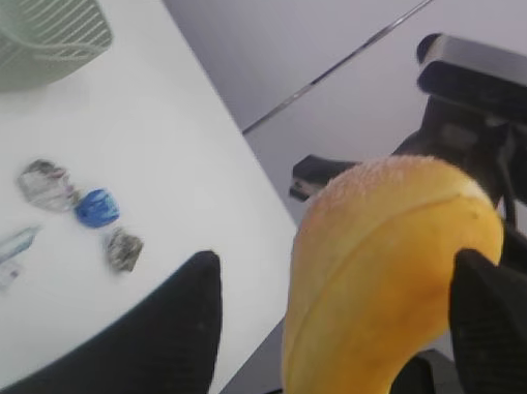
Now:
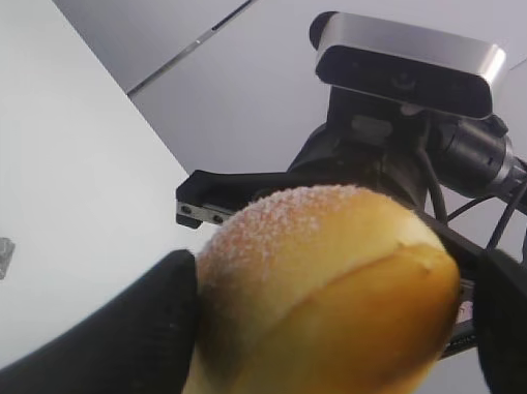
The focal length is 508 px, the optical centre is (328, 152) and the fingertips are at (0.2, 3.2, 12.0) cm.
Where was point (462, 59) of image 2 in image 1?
out of view
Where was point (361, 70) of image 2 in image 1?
[455, 84]
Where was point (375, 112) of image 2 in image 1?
[463, 122]
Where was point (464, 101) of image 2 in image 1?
out of view
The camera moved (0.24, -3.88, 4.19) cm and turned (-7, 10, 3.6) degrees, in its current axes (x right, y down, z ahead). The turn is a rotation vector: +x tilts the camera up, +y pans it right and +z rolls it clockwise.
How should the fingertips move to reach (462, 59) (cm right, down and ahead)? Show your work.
In image 1: out of view, so can't triangulate
Depth ≈ 22.0 cm
Right of the camera = (x - centre x) × depth / focal length = (462 - 328) × 22.0 / 508 = 5.8 cm
Down from the camera = (y - centre y) × depth / focal length = (59 - 152) × 22.0 / 508 = -4.0 cm
From the fingertips = (right, down, depth) - fingertips = (5.8, -4.0, 22.0) - (0.2, 3.2, 12.0) = (5.6, -7.2, 10.0) cm
Would the fingertips close on that exact spot? no
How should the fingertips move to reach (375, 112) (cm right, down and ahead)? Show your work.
In image 1: (463, 122)
Lens distortion: small
With the camera's turn undone = (463, 122) rotated by (7, -10, -3.6) degrees = (369, 55)
Disparity in y = 55 - 112 = -57 px
Pixels from centre = 55 - 152 = -97 px
Depth = (focal length × move down - pixels from centre × move ahead) / disparity = (508 × (-3.88) - (-97) × 4.19) / (-57) = (-1971.04 - (-406.43)) / (-57) = -1564.61 / (-57) = 27.4 cm
Right of the camera = (x - centre x) × depth / focal length = (375 - 328) × 27.4 / 508 = 2.5 cm
Down from the camera = (y - centre y) × depth / focal length = (112 - 152) × 27.4 / 508 = -2.2 cm
From the fingertips = (right, down, depth) - fingertips = (2.5, -2.2, 27.4) - (0.2, 3.2, 12.0) = (2.3, -5.4, 15.4) cm
Would the fingertips close on that exact spot? no
